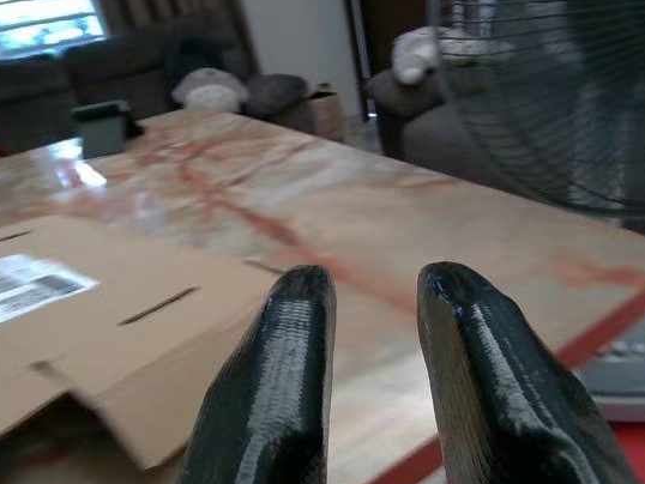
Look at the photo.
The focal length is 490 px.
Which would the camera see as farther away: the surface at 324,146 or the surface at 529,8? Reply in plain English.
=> Of the surface at 324,146 and the surface at 529,8, the more distant from the viewpoint is the surface at 324,146.
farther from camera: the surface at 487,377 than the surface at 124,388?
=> No
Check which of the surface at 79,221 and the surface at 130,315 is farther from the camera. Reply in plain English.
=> From the camera's viewpoint, the farther of the surface at 79,221 and the surface at 130,315 is the surface at 79,221.
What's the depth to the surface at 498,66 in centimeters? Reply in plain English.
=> The range from the camera to the surface at 498,66 is 35.3 centimetres.
